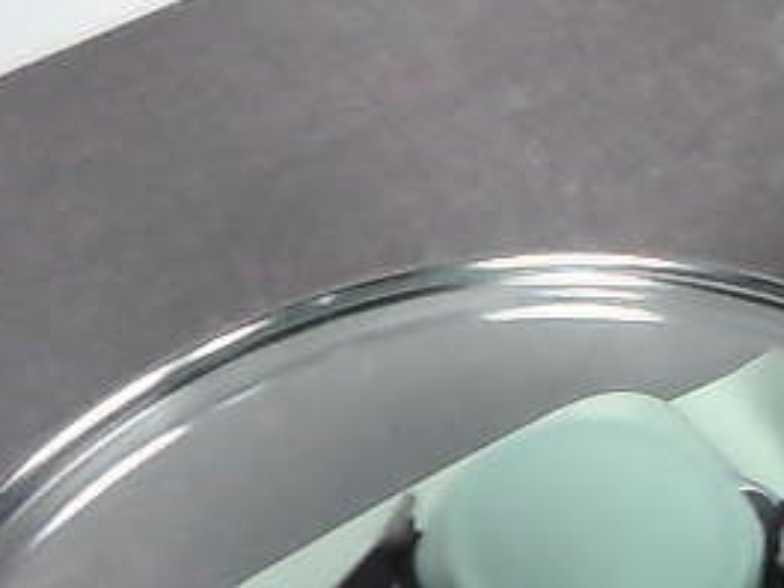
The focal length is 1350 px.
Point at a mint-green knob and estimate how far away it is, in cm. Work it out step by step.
Position in the image: (589, 559)
Endpoints: (420, 577), (758, 577)
Size in pixels = 758 - 420 = 338 px
True size ≈ 2.6 cm
Distance from the camera = focal length × true size / size in pixels = 1350 × 2.6 / 338 = 10.4 cm
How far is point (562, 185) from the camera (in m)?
0.58
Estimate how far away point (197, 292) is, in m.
0.56
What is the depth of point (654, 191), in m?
0.57
